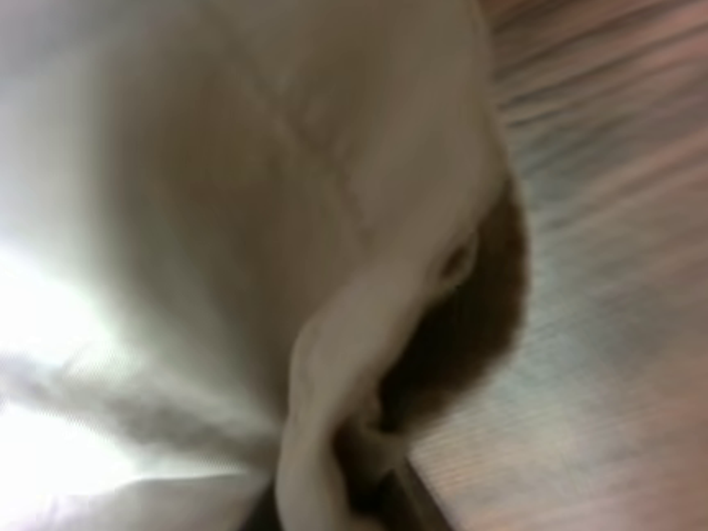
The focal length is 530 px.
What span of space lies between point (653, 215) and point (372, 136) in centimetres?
5.6

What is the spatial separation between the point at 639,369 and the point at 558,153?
0.202 ft

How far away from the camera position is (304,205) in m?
0.10

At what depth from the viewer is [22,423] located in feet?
0.46

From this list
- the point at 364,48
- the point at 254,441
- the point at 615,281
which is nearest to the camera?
the point at 364,48

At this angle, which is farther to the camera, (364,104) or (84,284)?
(84,284)

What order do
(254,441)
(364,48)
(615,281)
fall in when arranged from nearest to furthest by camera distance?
1. (364,48)
2. (615,281)
3. (254,441)

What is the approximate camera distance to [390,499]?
66 mm

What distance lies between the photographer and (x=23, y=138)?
0.317 feet

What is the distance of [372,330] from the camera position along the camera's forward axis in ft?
0.37

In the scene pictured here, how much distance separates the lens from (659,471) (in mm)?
147

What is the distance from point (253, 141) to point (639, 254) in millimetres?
79

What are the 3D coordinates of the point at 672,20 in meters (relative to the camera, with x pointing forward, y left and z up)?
(0.082, -0.049, 0.038)

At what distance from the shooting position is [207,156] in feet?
0.32

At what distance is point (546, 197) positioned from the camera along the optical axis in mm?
100

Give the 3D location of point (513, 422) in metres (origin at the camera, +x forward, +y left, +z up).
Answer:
(0.137, -0.041, -0.040)

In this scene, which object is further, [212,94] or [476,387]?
[476,387]

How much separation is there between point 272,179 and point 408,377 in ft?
0.19

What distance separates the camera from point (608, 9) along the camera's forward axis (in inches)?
3.21

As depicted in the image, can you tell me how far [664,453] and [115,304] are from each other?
5.69 inches

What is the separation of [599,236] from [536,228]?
0.01 m

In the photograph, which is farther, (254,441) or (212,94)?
(254,441)

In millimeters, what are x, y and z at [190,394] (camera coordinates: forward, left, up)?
(130, 40, -32)
